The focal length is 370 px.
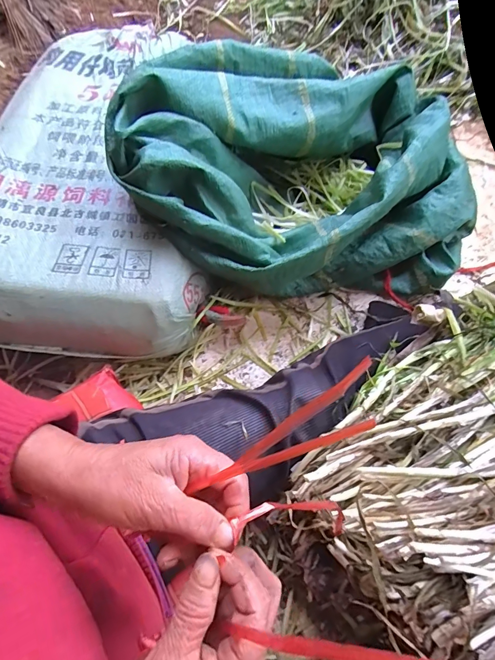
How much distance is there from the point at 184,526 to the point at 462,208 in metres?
0.652

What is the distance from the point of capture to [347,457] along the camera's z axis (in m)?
0.395

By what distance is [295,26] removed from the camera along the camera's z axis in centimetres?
106.6

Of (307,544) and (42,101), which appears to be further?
(42,101)

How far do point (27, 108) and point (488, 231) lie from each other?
0.931 metres

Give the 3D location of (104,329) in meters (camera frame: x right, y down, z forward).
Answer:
(-0.208, -0.001, 0.537)

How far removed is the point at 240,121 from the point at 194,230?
21.0cm

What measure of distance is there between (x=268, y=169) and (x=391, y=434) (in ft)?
1.876

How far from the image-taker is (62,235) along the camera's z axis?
565mm

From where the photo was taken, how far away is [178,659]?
0.612ft

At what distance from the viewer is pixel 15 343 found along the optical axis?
575 millimetres

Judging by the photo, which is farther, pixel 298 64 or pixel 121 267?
pixel 298 64

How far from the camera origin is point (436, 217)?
61.7 centimetres

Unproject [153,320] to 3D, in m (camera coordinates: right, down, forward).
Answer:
(-0.135, -0.014, 0.532)

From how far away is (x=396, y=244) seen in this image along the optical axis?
24.39 inches

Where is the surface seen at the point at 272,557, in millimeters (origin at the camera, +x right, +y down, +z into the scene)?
(35, 328, 533)

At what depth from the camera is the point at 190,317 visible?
583 millimetres

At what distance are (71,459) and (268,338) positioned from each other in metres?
0.460

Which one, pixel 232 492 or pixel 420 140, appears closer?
pixel 232 492

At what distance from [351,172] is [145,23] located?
3.282 ft

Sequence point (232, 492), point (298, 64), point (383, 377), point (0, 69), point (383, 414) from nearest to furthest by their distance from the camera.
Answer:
point (232, 492)
point (383, 414)
point (383, 377)
point (298, 64)
point (0, 69)

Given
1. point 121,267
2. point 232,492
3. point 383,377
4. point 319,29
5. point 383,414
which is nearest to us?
point 232,492

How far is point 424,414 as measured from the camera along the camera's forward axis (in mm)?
398
